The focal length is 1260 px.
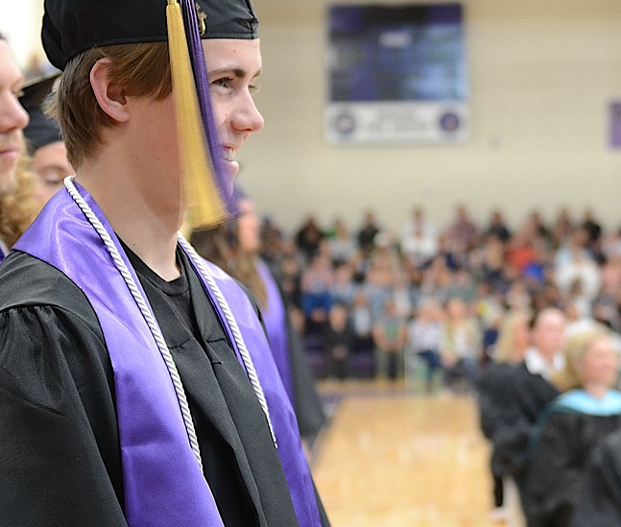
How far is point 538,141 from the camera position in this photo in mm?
20973

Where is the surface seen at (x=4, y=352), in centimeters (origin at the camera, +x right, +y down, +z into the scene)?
(-32, 9, 130)

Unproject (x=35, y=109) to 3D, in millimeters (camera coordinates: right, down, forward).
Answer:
(-602, -337, 2745)

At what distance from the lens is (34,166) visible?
2.96 m

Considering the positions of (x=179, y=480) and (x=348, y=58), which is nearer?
(x=179, y=480)

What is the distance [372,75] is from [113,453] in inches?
777

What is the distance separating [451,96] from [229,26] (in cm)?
1952

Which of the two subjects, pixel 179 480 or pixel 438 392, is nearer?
pixel 179 480

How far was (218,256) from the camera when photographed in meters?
3.99

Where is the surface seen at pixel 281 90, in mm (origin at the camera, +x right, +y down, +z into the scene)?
(-483, -2877, 21040)

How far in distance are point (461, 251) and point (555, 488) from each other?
570 inches

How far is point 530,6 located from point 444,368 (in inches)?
277

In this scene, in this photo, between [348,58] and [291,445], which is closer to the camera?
[291,445]

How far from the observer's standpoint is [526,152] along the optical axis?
2098cm

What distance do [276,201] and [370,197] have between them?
1.55m

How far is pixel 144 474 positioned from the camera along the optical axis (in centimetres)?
133

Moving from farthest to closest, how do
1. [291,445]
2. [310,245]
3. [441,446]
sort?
[310,245]
[441,446]
[291,445]

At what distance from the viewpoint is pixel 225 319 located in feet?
5.32

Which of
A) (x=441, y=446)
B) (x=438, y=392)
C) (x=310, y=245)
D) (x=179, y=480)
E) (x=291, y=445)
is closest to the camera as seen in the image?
(x=179, y=480)

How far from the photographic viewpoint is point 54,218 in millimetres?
1479

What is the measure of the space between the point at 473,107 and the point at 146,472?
2005cm

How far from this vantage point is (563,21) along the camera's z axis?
2093 centimetres

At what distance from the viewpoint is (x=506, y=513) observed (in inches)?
337
